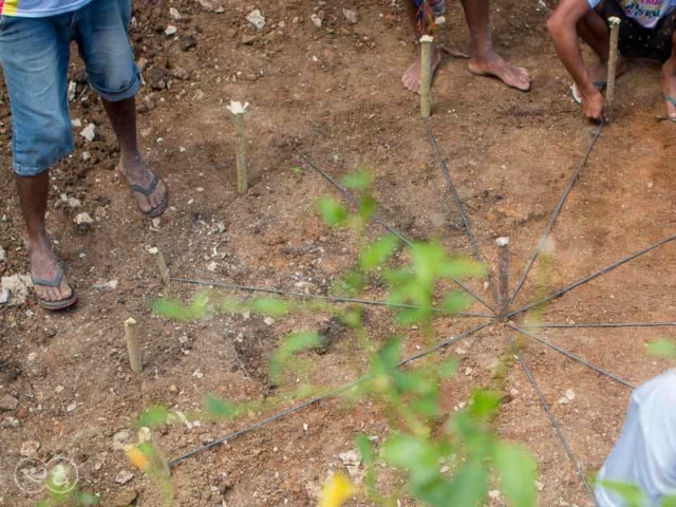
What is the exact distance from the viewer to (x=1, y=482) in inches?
94.6

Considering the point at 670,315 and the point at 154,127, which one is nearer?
the point at 670,315

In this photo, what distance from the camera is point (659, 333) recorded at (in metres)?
2.68

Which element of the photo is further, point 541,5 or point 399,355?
point 541,5

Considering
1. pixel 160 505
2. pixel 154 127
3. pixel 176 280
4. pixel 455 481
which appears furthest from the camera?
pixel 154 127

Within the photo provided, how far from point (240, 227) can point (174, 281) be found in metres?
0.32

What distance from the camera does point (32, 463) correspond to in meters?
2.44

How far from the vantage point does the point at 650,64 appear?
3623mm

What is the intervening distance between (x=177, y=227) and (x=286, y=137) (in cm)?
59

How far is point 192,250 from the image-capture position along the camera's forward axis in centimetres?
302

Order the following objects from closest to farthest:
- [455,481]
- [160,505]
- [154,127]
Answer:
1. [455,481]
2. [160,505]
3. [154,127]

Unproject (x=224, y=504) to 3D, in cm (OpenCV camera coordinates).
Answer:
(-30, 66, 233)

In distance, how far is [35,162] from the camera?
103 inches

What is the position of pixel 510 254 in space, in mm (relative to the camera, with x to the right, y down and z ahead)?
(573, 2, 2955)

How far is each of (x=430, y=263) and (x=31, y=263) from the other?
4.35ft

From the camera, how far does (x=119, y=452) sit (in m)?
2.45

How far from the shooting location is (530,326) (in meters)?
2.70

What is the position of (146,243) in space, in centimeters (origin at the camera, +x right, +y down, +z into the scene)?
(-66, -3, 306)

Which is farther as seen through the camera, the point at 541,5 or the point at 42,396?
the point at 541,5

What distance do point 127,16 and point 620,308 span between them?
5.82ft

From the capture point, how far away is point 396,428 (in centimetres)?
246

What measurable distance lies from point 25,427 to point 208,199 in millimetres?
1045

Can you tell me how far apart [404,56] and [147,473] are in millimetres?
2123
